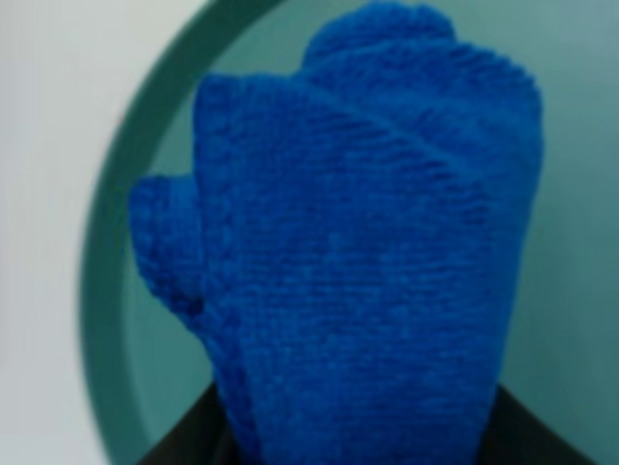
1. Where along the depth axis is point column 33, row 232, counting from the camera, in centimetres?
21.7 cm
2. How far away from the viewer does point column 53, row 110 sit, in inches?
8.6 in
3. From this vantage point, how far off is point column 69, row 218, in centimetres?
21.3 cm
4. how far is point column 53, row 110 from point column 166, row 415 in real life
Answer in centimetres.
11.7 cm
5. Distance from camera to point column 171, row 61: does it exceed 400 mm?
no
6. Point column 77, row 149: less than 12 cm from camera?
no
